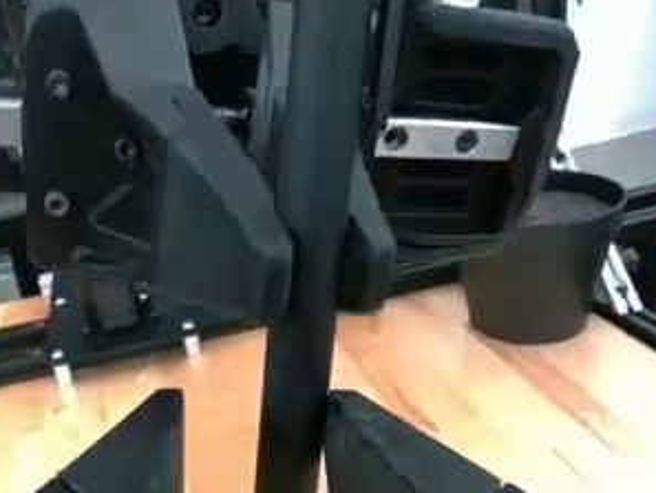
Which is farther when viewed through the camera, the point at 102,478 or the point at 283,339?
the point at 283,339

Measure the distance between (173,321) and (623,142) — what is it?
336.5 cm

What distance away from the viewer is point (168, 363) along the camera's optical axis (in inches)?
21.74

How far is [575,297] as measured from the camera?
0.529 m

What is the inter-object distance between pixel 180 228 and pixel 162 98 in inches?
1.03

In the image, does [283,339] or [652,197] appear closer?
[283,339]

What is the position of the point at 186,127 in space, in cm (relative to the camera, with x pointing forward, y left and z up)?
(12.4, 2.5, 2.1)

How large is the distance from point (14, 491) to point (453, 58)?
376mm

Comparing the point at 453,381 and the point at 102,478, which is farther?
the point at 453,381

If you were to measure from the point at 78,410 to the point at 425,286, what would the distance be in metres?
0.310

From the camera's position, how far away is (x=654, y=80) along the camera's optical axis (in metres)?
3.529

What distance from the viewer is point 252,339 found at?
1.898ft

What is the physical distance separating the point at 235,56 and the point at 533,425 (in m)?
0.348

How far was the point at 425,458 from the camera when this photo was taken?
0.081 meters

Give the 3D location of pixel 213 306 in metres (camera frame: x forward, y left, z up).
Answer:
(0.114, 0.019, -0.010)

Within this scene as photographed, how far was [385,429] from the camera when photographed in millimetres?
90

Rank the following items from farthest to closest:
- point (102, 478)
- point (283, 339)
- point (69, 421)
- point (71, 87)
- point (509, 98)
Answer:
point (69, 421) → point (509, 98) → point (71, 87) → point (283, 339) → point (102, 478)

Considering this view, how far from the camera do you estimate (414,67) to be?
7.47 inches

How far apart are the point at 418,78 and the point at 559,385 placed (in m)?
0.351

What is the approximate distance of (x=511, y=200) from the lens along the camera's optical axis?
0.210 meters

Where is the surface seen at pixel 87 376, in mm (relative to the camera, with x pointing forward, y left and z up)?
(539, 190, -103)

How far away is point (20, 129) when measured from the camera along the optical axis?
0.140 m

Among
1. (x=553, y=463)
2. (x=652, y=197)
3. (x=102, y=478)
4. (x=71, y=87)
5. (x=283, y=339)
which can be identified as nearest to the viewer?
(x=102, y=478)
